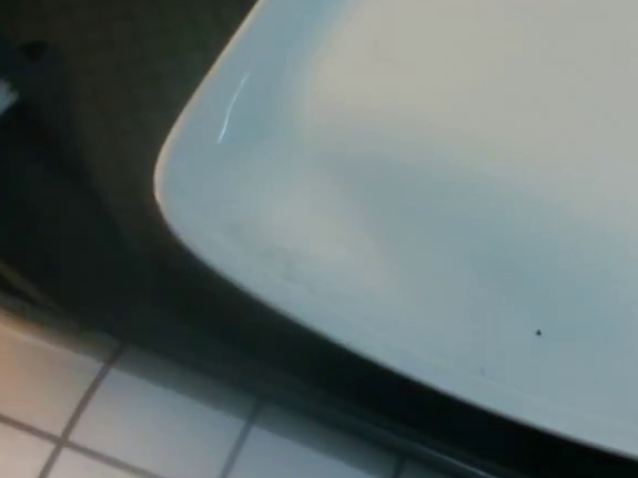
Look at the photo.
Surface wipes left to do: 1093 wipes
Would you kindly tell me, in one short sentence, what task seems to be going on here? No clear task can be made out, as nothing is visibly being gripped or moved.
Taking depth into account, what's the distance between the surface at (178, 460) and the point located at (542, 160) (centimetres)? A rough figure will do. Write numbers in words. Eighteen centimetres.
20 centimetres: is the point located at (542, 160) farther than that from the camera? Yep.
Depth reading at the surface at (178, 460) (centimetres)? A rough figure will do. Write numbers in words. Thirty-three centimetres.
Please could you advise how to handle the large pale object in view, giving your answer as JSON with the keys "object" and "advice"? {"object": "large glossy white object", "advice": "Touch it gently and avoid scraping its smooth finish."}
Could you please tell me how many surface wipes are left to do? 1093 wipes
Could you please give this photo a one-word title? Corner
